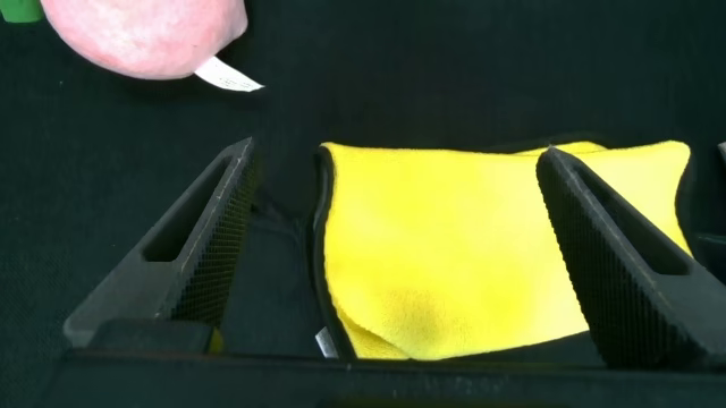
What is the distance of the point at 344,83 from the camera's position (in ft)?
0.921

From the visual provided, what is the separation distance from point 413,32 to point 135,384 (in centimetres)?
31.0

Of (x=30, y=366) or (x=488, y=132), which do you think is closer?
(x=30, y=366)

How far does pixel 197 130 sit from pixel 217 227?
0.628ft

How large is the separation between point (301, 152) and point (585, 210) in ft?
0.652

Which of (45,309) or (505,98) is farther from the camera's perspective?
(505,98)

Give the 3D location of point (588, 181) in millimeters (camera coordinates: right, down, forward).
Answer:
(67, -6, 105)

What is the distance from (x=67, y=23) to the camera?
0.186 meters

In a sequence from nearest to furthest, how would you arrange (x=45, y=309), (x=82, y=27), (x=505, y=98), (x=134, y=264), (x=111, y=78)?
(x=134, y=264) < (x=82, y=27) < (x=45, y=309) < (x=111, y=78) < (x=505, y=98)

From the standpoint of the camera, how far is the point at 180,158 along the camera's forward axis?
250mm

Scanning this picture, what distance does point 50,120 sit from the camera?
242 mm

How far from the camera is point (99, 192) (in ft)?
0.777

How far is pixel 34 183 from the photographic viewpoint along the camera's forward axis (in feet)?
0.759

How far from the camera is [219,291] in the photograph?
9.4 cm

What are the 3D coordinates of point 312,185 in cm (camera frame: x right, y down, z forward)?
(-3.1, -1.2, 26.0)

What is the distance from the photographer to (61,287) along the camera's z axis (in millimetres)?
219

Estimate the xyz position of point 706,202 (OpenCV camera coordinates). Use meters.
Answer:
(0.296, 0.000, 0.307)

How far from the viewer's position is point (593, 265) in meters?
0.093

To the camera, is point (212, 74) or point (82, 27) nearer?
point (82, 27)

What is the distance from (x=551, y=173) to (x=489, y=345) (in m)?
0.153

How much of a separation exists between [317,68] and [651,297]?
0.256 meters

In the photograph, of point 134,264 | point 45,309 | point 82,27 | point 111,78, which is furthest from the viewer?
point 111,78
